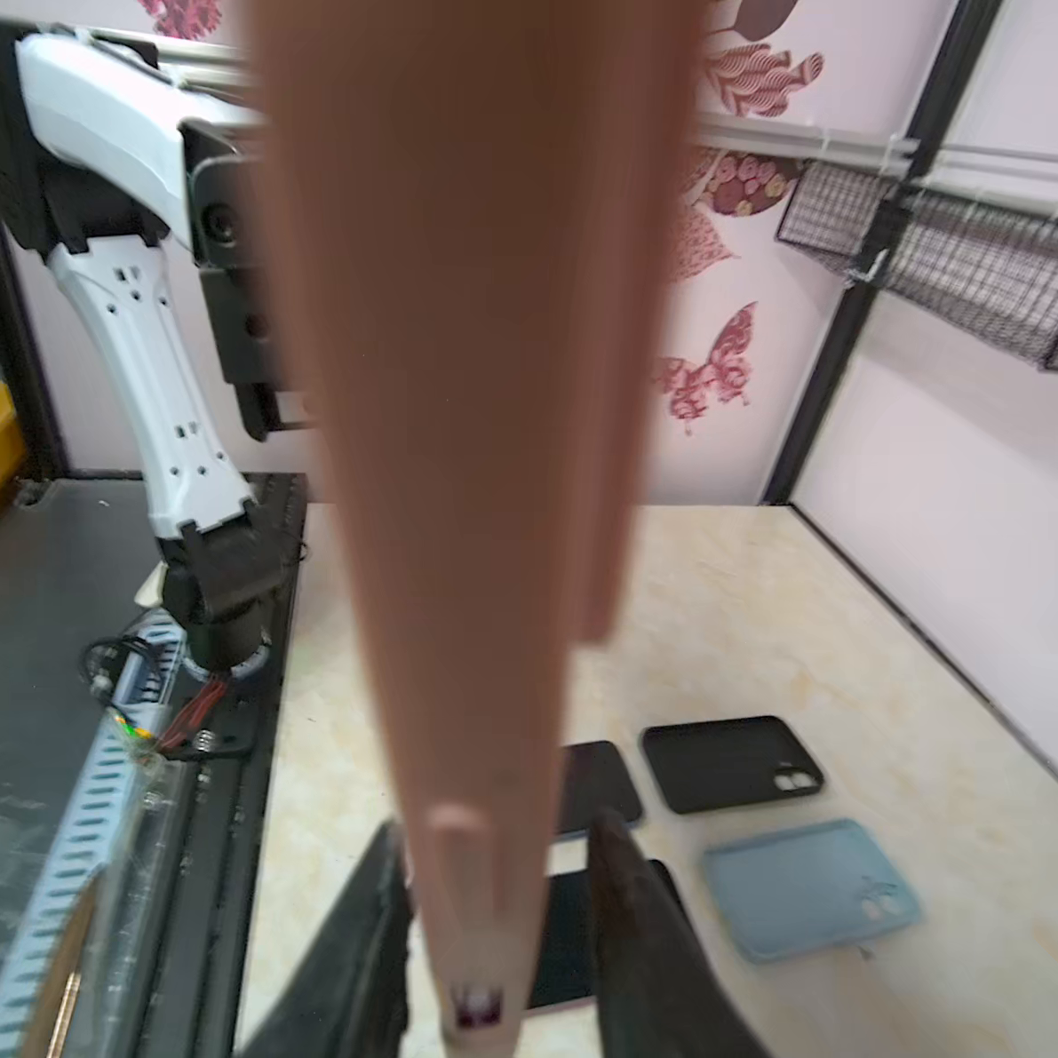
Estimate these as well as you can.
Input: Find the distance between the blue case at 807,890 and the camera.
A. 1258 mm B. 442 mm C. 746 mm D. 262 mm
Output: B.
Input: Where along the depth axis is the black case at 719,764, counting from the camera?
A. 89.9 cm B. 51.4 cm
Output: B.
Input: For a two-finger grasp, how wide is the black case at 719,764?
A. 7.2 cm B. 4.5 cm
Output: A.
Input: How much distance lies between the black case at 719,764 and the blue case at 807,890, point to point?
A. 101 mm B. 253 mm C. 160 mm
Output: A.
